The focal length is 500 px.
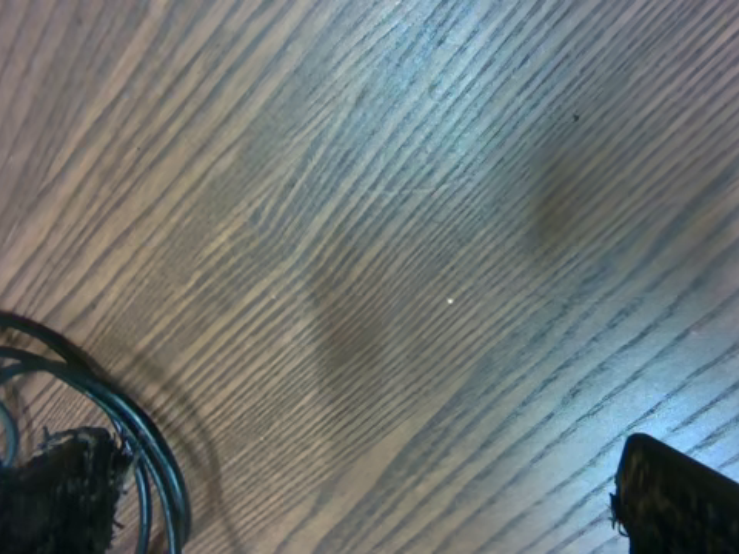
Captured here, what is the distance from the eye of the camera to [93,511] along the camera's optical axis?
82 mm

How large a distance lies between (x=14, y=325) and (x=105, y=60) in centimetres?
12.3

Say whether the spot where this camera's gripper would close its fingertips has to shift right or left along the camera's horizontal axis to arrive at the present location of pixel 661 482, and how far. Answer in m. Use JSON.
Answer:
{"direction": "right", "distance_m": 0.046}

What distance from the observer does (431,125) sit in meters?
0.154

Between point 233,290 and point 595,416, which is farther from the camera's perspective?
point 233,290

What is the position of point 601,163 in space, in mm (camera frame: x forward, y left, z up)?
(144, -67, 33)

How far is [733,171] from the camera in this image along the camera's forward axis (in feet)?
0.443

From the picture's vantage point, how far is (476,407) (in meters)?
0.172

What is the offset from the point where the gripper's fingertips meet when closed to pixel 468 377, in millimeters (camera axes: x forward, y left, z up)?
(75, -33, 0)

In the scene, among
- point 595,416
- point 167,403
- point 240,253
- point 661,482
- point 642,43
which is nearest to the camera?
point 661,482

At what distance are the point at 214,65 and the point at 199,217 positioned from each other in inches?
2.08

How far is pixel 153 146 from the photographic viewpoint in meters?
0.182

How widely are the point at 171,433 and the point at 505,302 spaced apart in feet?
0.489

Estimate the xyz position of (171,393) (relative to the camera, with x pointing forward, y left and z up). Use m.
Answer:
(0.207, 0.081, -0.048)

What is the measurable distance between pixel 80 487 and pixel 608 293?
0.142 m

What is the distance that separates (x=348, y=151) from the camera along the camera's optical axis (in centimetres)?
16.3

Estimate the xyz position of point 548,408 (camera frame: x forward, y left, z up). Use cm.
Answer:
(16.5, -6.0, -4.4)

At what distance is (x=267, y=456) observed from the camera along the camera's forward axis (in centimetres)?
20.1

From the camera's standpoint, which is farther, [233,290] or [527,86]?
[233,290]

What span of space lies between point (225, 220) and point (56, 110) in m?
0.080

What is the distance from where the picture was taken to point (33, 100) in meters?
0.191

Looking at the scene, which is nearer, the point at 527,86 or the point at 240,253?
the point at 527,86

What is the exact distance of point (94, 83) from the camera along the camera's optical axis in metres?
0.182

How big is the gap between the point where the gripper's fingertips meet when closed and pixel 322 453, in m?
0.106

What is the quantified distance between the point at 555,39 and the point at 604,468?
13.6 cm

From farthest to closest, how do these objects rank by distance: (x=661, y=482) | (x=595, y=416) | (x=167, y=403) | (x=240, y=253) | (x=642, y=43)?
(x=167, y=403) → (x=240, y=253) → (x=595, y=416) → (x=642, y=43) → (x=661, y=482)

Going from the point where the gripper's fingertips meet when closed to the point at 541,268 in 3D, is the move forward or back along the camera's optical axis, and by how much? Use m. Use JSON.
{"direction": "forward", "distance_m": 0.060}
